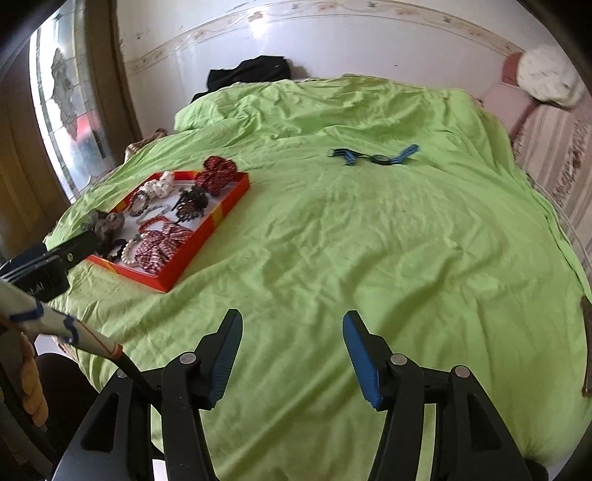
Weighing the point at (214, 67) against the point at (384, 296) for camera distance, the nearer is the point at (384, 296).
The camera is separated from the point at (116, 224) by 30.3 centimetres.
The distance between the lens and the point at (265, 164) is 46.2 centimetres.
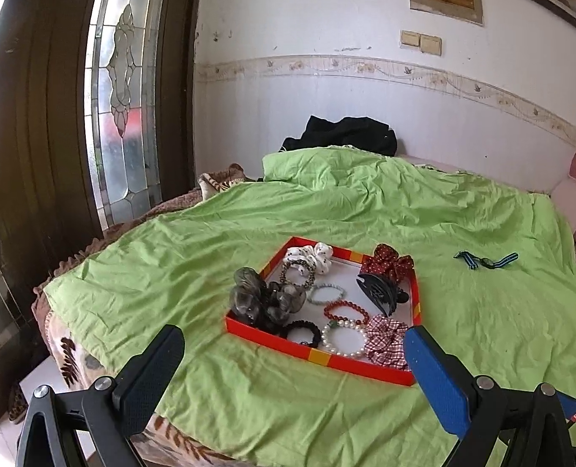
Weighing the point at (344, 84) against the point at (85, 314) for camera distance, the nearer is the point at (85, 314).
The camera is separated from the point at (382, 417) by 21.7 centimetres.
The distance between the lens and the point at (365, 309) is 38.5 centimetres.
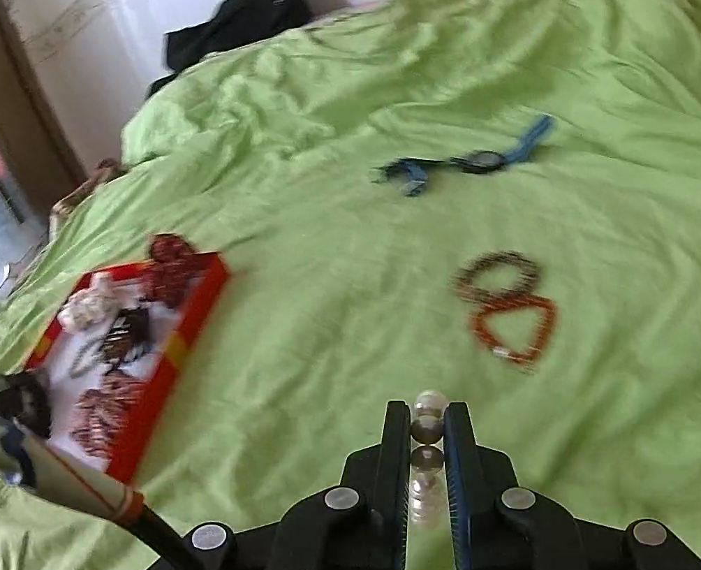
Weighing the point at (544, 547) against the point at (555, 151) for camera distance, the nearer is the point at (544, 547).
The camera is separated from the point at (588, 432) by 20.3 centimetres.
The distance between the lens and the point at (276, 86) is 60.6 centimetres.
